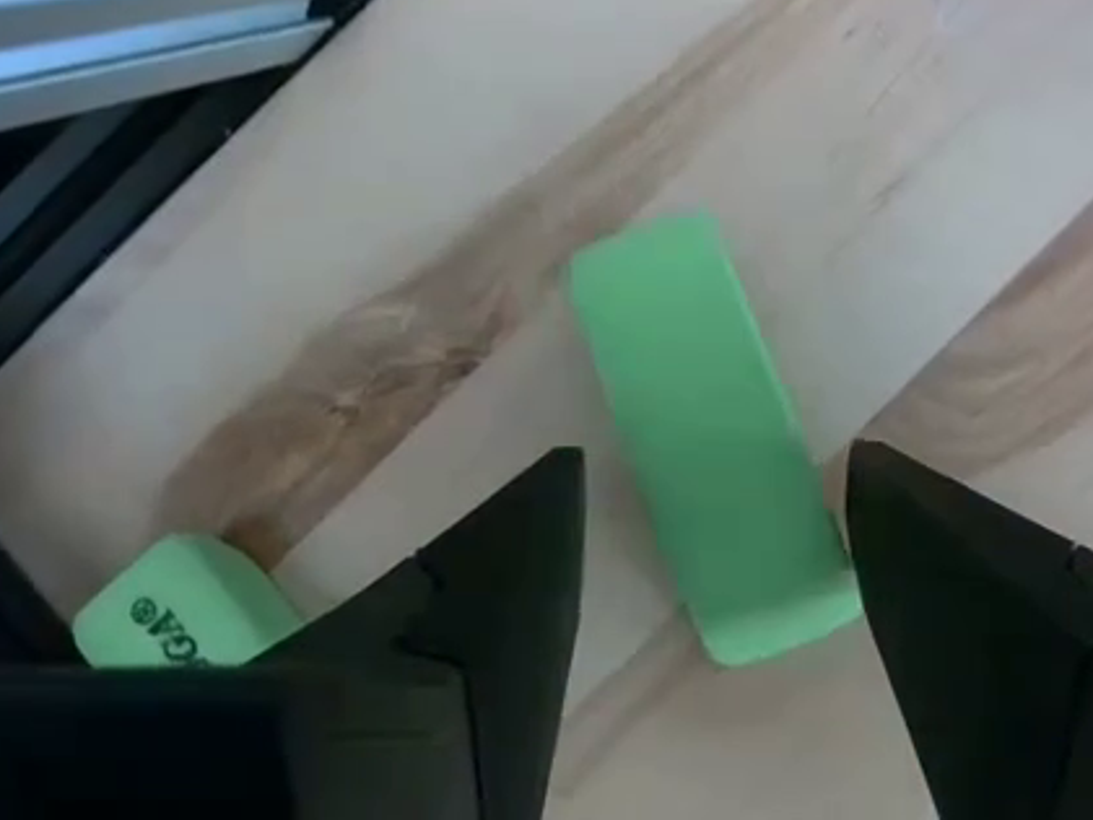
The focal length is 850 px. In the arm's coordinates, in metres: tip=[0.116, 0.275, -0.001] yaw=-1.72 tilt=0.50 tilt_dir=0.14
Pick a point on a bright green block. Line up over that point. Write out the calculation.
Bright green block: at (704, 437)
Where the gripper would land: (735, 491)
Error right in the picture ≈ -0.003 m
Error up in the picture ≈ 0.007 m
Picture right, in the arm's axes = (cos(yaw), sin(yaw)) = (cos(-1.72), sin(-1.72)) = (-0.149, -0.989)
Picture up, in the arm's axes = (-sin(yaw), cos(yaw)) = (0.989, -0.149)
Move = error right × picture right + error up × picture up = -0.003 × (-0.149, -0.989) + 0.007 × (0.989, -0.149) = (0.007, 0.002) m
New position = tip + move = (0.116, 0.275) + (0.007, 0.002) = (0.123, 0.277) m
Length of the move = √(0.007² + 0.002²) = 0.007 m
Already lined up (within 0.02 m)? 0.007 < 0.02, so yes
